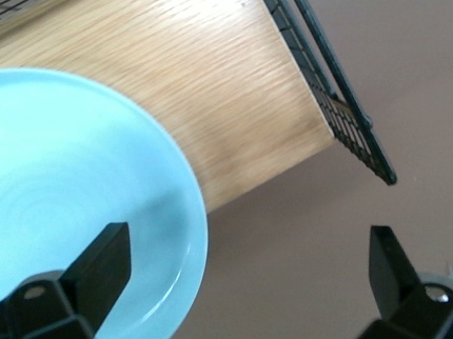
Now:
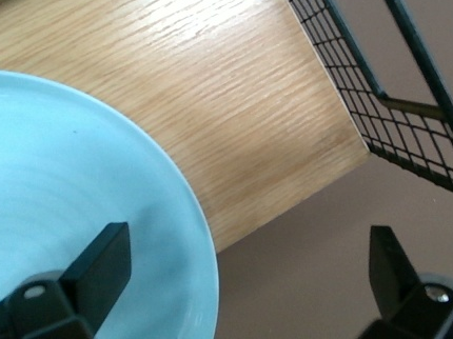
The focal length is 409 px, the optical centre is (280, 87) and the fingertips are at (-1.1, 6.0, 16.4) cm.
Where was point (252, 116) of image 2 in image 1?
[238, 106]
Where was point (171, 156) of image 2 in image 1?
[174, 136]
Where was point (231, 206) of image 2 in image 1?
[221, 176]
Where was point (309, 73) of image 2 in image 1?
[285, 72]
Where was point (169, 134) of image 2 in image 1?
[173, 118]
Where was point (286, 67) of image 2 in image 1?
[266, 68]
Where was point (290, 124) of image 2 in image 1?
[269, 113]
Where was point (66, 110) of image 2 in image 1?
[93, 99]
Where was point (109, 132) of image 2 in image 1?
[126, 116]
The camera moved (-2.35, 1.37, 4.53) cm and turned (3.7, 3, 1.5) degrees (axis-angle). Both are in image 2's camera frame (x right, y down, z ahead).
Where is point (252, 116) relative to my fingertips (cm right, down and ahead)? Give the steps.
Match in image 1: (238, 106)
Lens distortion: small
With the camera's turn undone = (238, 106) rotated by (-3.7, -3, -1.5) degrees = (217, 134)
Parallax in x = 217 - 252 = -35 px
Pixels from centre = 217 - 280 = -63 px
Depth = (focal length · move right - pixels from centre · move ahead) / parallax = (409 · (-2.35) - (-63) · 4.53) / (-35) = (-961.15 - (-285.39)) / (-35) = -675.76 / (-35) = 19.3 cm
Right of the camera = (x - centre x) · depth / focal length = (252 - 280) · 19.3 / 409 = -1.3 cm
Down from the camera = (y - centre y) · depth / focal length = (116 - 87) · 19.3 / 409 = 1.4 cm
Offset = (right, down, depth) - fingertips = (-1.3, 1.4, 19.3) - (-1.1, 6.0, 16.4) = (-0.2, -4.6, 2.9) cm
Between the fingers? no
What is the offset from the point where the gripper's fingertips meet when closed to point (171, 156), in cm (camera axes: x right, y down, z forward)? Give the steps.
Match in image 1: (174, 136)
Lens distortion: small
With the camera's turn undone = (174, 136) rotated by (-3.7, -3, -1.5) degrees = (151, 167)
Parallax in x = 151 - 171 = -20 px
Pixels from centre = 151 - 280 = -129 px
Depth = (focal length · move right - pixels from centre · move ahead) / parallax = (409 · (-2.35) - (-129) · 4.53) / (-20) = (-961.15 - (-584.37)) / (-20) = -376.78 / (-20) = 18.8 cm
Right of the camera = (x - centre x) · depth / focal length = (171 - 280) · 18.8 / 409 = -5.0 cm
Down from the camera = (y - centre y) · depth / focal length = (156 - 87) · 18.8 / 409 = 3.2 cm
Offset = (right, down, depth) - fingertips = (-5.0, 3.2, 18.8) - (-1.1, 6.0, 16.4) = (-3.9, -2.8, 2.4) cm
Between the fingers? no
